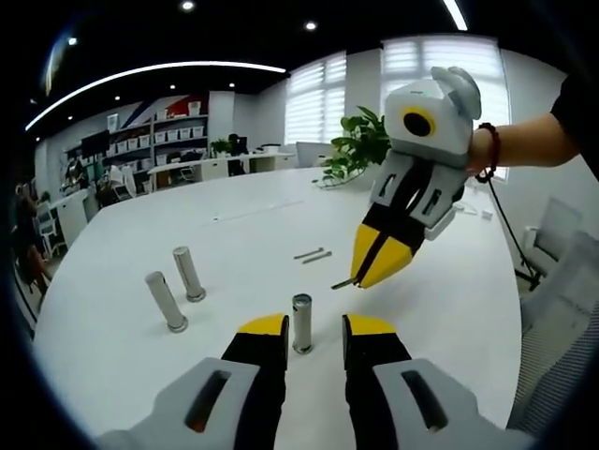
Measured point to point, the metal pin near (301, 324) and the surface at (343, 174) are twenty-four inches apart.
In this image, the depth of the metal pin near (301, 324) is roughly five inches.
The estimated depth of the surface at (435, 142) from the camera is five inches.
The camera sees the surface at (327, 94) at a depth of one hundred twenty-two inches.
By my estimate, the surface at (456, 275) is ten inches from the camera.
In camera coordinates, the surface at (343, 174) has a depth of twenty-seven inches.
The surface at (330, 202) and the surface at (443, 296) differ in depth, and the closer of them is the surface at (443, 296).
The distance of the surface at (327, 94) from the surface at (456, 275) is about one hundred fifty-one inches.
